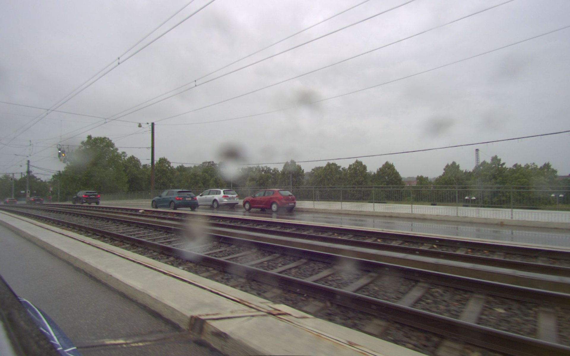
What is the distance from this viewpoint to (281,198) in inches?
720

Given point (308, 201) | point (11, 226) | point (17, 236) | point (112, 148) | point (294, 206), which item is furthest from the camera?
point (112, 148)

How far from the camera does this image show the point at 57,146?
118 feet

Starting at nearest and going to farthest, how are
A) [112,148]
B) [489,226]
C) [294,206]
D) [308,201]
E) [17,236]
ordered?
[17,236], [489,226], [294,206], [308,201], [112,148]

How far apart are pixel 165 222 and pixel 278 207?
7574 millimetres

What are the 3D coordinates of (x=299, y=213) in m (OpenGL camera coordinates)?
(1.23, -2.32, -19.51)

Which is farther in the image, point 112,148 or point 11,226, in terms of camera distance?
point 112,148

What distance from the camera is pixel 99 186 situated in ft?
208

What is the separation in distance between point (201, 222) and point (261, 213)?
22.2 ft

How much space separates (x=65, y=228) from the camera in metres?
8.94

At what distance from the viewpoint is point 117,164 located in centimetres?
6781

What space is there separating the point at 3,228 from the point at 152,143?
116 feet

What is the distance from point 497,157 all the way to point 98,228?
83.0m

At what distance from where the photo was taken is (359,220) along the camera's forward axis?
16.7m

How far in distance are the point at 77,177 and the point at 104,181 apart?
527 cm

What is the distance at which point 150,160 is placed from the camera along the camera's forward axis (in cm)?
4419

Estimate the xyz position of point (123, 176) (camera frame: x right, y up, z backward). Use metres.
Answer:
(-36.74, 0.16, -69.24)

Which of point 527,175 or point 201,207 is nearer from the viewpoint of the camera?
point 201,207

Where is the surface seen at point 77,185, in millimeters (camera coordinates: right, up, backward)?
(-42964, -1766, -62693)

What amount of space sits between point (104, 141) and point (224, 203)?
58369mm

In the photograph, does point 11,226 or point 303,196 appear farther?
point 303,196

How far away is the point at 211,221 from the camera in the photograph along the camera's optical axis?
12291 millimetres

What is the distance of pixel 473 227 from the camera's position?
1313 cm
